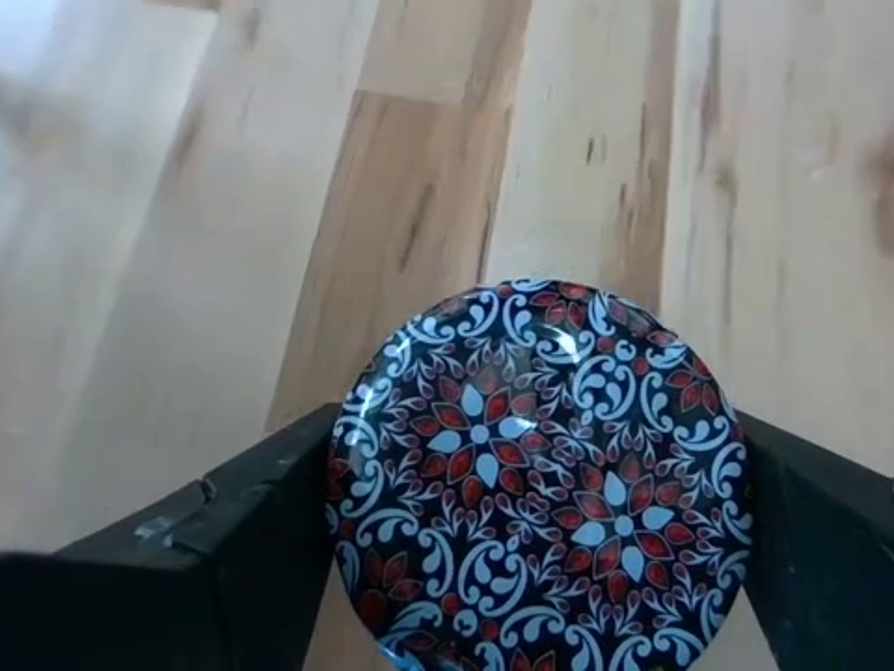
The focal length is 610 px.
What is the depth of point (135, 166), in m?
0.157
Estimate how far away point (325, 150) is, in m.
0.161
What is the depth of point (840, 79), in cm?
17.4
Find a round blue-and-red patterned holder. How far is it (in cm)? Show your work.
Pixel: (537, 513)
Edge pixels: (330, 475), (747, 475)
Apparent size = 747 - 330 = 417 px
Actual size ~ 6.0 cm
Distance from the camera = focal length * actual size / apparent size = 610 * 6.0 / 417 = 8.8 cm
